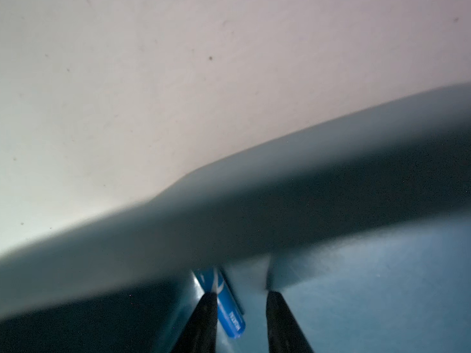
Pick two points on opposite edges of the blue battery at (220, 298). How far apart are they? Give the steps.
Physical size ≈ 3.8 cm
Opposite edges: (205, 269), (240, 335)
Apparent size = √((240 − 205)² + (335 − 269)²) = 75 px
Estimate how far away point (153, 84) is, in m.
0.074
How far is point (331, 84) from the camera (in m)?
0.067
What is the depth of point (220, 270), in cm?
9.9
